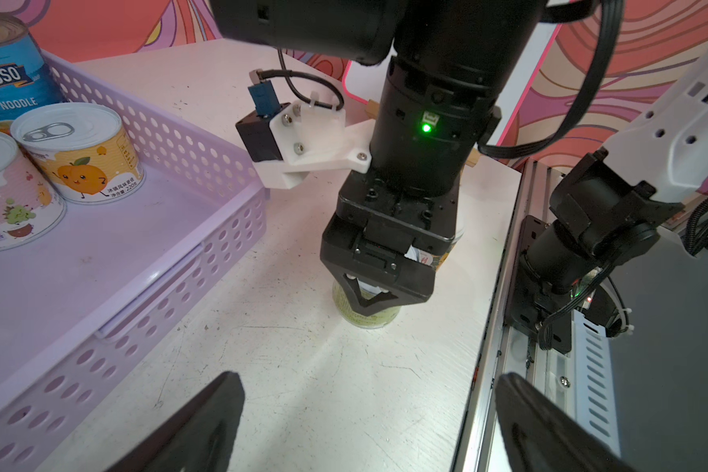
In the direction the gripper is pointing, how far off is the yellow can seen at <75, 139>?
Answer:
That'd be 191 mm.
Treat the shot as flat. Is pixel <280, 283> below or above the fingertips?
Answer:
In the shot, pixel <280, 283> is above the fingertips.
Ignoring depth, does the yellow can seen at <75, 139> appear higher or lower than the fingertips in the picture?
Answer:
The yellow can seen at <75, 139> is higher in the picture.
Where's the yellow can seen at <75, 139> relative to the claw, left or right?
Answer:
Easy: left.
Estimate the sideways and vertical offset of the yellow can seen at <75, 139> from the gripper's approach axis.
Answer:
It's 265 mm to the left and 51 mm up.
